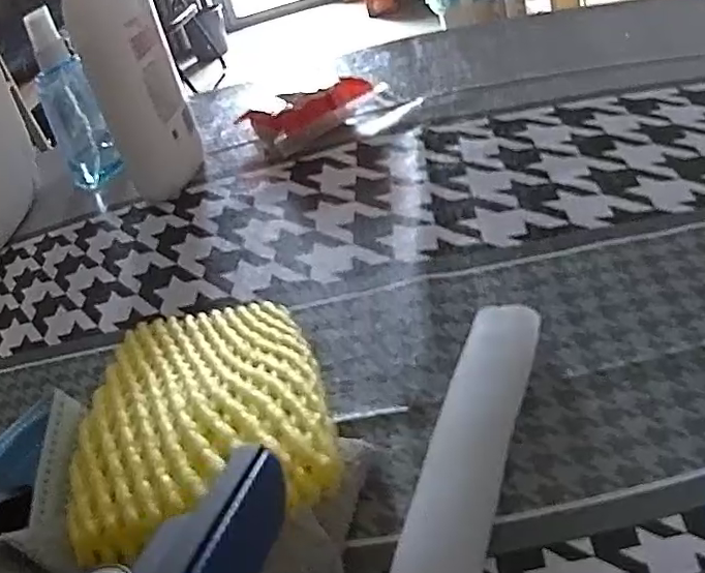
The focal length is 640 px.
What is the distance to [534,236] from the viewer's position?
241 mm

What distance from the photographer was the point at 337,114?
1.137ft

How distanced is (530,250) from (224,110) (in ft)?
0.963

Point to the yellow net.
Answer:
(196, 418)

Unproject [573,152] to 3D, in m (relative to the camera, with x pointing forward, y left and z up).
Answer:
(0.281, -0.102, 0.064)

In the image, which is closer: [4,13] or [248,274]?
[248,274]

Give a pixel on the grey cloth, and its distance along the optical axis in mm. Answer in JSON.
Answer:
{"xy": [289, 563], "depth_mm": 145}

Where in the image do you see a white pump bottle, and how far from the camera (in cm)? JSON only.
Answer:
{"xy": [124, 65], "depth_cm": 31.4}

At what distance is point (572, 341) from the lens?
195 mm

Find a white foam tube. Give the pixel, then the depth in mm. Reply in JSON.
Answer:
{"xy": [470, 459], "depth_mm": 156}

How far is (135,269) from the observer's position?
1.029 feet

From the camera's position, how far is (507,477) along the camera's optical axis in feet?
0.544

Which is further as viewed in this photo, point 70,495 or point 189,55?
point 189,55

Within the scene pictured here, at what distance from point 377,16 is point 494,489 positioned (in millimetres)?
3362

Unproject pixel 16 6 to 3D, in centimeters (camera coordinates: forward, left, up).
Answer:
(342.1, 229.1, 174.3)

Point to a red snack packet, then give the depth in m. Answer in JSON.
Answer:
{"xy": [310, 112], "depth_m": 0.343}

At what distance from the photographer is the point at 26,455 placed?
17.6 centimetres

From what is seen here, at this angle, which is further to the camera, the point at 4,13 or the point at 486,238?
the point at 4,13

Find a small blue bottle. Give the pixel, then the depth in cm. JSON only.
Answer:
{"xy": [67, 107], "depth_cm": 38.8}

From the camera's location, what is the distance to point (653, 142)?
0.270m

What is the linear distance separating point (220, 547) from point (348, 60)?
1.401 ft

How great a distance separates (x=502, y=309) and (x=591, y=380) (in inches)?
1.44

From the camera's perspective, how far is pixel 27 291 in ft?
1.104
